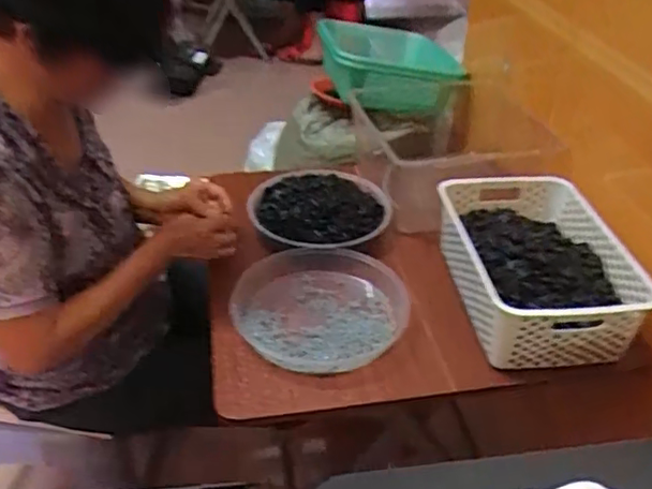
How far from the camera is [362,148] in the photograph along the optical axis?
155.4 cm

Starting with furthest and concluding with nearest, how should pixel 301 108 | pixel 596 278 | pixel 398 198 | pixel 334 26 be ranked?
pixel 334 26, pixel 301 108, pixel 398 198, pixel 596 278

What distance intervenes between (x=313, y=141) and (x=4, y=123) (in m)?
0.830

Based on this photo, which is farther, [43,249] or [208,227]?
[208,227]

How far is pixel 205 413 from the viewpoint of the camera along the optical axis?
0.988 m

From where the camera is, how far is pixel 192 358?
1.033 metres

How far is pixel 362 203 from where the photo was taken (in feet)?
3.365

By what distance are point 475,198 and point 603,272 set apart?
0.759ft

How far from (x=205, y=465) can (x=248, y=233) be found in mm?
621

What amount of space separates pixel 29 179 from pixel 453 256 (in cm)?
56.9

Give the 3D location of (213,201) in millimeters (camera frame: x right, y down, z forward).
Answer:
(-177, -69, 1020)

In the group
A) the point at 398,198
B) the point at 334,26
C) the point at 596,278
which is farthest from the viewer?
the point at 334,26

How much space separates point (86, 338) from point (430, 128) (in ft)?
3.131

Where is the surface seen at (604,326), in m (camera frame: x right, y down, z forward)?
(0.337, 0.099, 0.773)

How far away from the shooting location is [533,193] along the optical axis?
102.2 centimetres

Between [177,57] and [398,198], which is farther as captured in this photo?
[398,198]

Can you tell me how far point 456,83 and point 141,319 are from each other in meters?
0.803

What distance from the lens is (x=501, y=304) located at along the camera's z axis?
2.522ft

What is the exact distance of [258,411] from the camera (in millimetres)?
767

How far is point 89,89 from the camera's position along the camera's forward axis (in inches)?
32.04

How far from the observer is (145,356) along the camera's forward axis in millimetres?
1031

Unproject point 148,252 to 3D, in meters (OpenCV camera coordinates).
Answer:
(-0.252, 0.011, 0.916)
